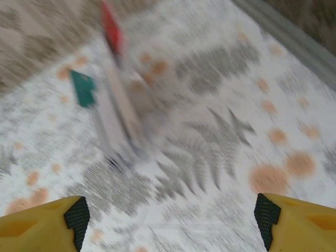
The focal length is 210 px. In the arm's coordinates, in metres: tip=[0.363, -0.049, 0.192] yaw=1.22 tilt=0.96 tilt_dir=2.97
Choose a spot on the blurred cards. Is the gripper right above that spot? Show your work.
Blurred cards: pixel (118, 105)
Spot straight below the gripper: (208, 223)
Offset right in the image ≈ -0.073 m
Offset up in the image ≈ 0.111 m
Image right, in the arm's axes = (cos(yaw), sin(yaw)) = (cos(1.22), sin(1.22)) = (0.344, 0.939)
Image up, in the arm's axes = (-sin(yaw), cos(yaw)) = (-0.939, 0.344)
Move = offset right · image right + offset up · image up = -0.073 · (0.344, 0.939) + 0.111 · (-0.939, 0.344) = (-0.129, -0.030) m
Goal = tip + move = (0.363, -0.049) + (-0.129, -0.030) = (0.234, -0.079) m
Length of the move = √((-0.129)² + (-0.030)²) = 0.132 m
Lined up (within 0.02 m)? 0.132 ≥ 0.02, so no
